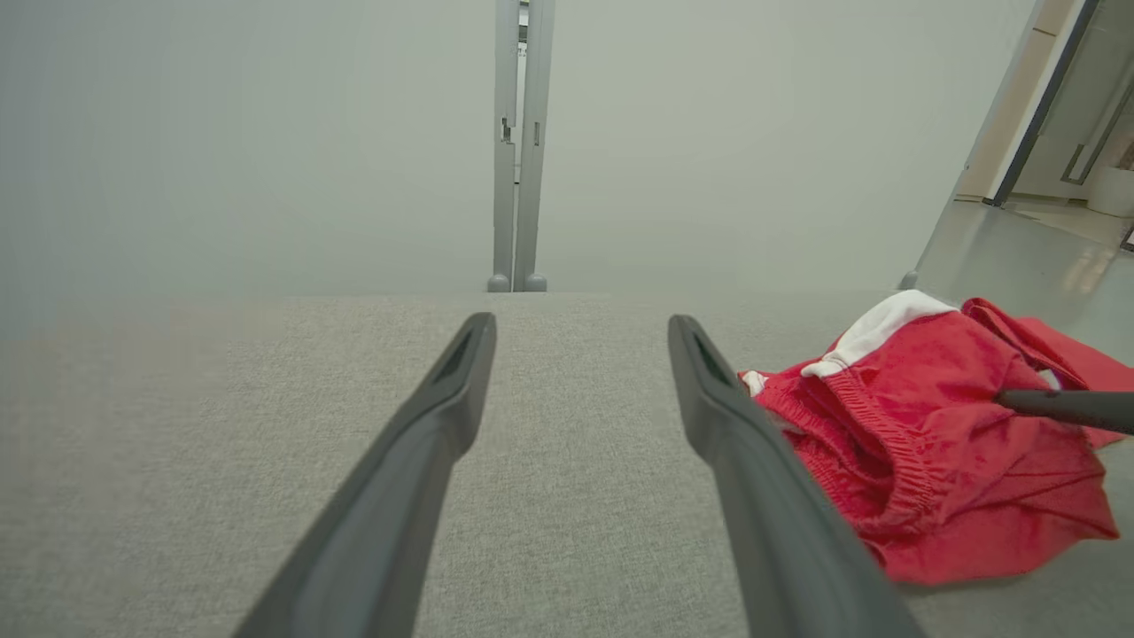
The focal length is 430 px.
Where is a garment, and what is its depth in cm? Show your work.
Pixel: (962, 481)
Edge pixels: (886, 300), (1024, 572)
Apparent size = sqrt((1024 - 886)^2 + (572 - 300)^2) = 305 px
Real size: about 16.3 cm
Depth = focal length * real size / apparent size = 430 * 16.3 / 305 = 23.0 cm
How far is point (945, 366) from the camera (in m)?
0.25
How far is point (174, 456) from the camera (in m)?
0.23
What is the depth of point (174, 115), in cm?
55.7
